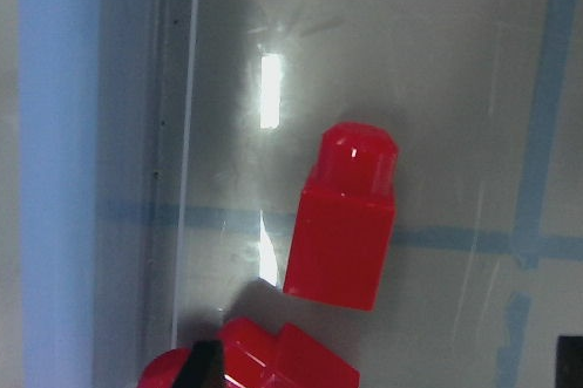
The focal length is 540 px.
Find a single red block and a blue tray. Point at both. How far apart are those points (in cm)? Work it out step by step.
Single red block: pixel (341, 223), depth ≈ 17.4 cm
Blue tray: pixel (35, 165), depth ≈ 15.0 cm
Offset across the image ≈ 8.6 cm
Depth offset = 17.4 − 15.0 = 2.4 cm
Distance = √(offset across the image² + depth offset²) = √(8.6² + 2.4²) = 8.9 cm
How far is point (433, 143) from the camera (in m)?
0.205
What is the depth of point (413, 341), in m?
0.226
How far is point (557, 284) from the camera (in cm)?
21.7
